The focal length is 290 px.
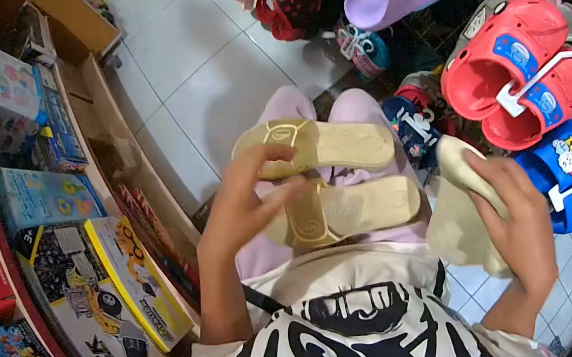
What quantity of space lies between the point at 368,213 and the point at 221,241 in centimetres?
21.8

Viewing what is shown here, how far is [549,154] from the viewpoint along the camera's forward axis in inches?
9.99

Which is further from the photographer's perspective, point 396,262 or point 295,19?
point 295,19

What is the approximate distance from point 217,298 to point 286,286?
4.95 inches

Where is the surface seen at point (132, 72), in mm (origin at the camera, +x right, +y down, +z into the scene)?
(-692, -446, 1060)

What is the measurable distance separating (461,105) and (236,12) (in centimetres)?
100.1

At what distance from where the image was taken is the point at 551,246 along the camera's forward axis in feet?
0.576

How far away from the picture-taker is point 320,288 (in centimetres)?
35.4

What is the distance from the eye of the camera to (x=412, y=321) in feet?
0.746

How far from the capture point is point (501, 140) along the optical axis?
0.299 m

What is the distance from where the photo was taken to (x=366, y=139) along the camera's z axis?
0.418 metres

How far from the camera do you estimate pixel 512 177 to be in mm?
196

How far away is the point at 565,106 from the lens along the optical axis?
0.202 metres

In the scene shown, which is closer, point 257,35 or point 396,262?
point 396,262

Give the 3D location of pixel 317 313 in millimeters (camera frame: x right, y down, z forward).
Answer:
(31, 152, 298)

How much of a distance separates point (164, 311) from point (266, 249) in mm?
216

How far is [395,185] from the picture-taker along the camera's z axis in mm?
399

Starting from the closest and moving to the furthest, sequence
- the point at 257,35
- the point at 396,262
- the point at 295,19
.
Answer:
the point at 396,262, the point at 295,19, the point at 257,35

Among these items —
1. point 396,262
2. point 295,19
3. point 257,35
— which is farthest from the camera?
point 257,35

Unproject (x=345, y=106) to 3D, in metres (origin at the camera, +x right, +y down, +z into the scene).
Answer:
(0.100, -0.126, 0.480)

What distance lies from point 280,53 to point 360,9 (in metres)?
0.670

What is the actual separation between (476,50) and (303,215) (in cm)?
29.4
